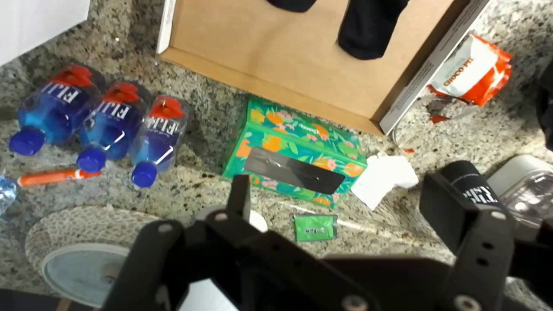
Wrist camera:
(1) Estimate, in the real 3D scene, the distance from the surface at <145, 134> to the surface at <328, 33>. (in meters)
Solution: 0.313 m or so.
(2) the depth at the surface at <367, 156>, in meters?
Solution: Somewhere near 0.629 m.
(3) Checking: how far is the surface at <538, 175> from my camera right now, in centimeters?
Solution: The camera is 61.1 cm from the surface at <538, 175>.
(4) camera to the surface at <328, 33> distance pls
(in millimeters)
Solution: Around 486 mm.
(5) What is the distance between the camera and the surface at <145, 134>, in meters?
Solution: That's 0.462 m.
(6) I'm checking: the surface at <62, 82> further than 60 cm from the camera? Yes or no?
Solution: No
